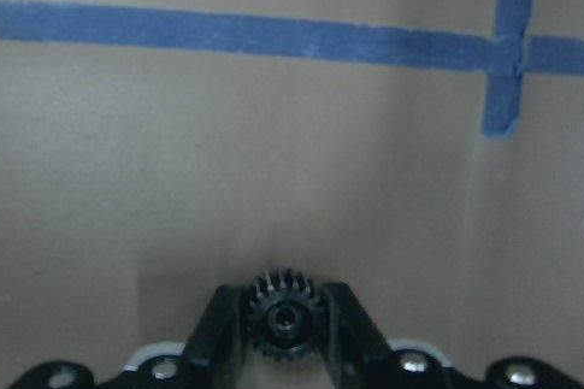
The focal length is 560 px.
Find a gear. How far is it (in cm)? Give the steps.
Location: (288, 320)
Endpoints: (249, 314), (325, 314)
Size in the image = 325 − 249 = 76 px
Actual size ≈ 1.9 cm
Depth = focal length × actual size / size in the image = 560 × 1.9 / 76 = 14.0 cm
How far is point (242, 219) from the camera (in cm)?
15.0
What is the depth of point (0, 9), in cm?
14.2
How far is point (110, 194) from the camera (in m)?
0.148
